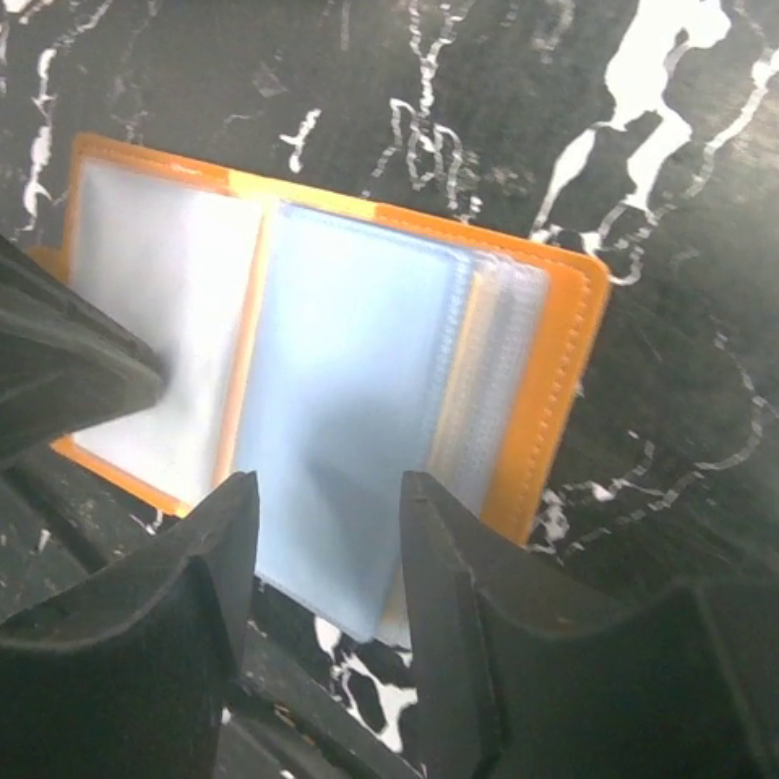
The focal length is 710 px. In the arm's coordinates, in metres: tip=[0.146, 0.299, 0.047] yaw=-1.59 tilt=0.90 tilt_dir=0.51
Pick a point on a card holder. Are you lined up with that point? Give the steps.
Card holder: pixel (367, 284)
Spot straight below the gripper: (360, 473)
Offset right in the image ≈ 0.002 m
Offset up in the image ≈ 0.042 m
Image right, in the arm's axes = (cos(yaw), sin(yaw)) = (cos(-1.59), sin(-1.59)) = (-0.019, -1.000)
Image up, in the arm's axes = (-sin(yaw), cos(yaw)) = (1.000, -0.019)
Move = offset right × image right + offset up × image up = 0.002 × (-0.019, -1.000) + 0.042 × (1.000, -0.019) = (0.042, -0.003) m
Target = tip + move = (0.146, 0.299) + (0.042, -0.003) = (0.188, 0.296) m
Distance to move = √(0.042² + (-0.003)²) = 0.042 m
Lined up (within 0.02 m)? 0.042 ≥ 0.02, so no
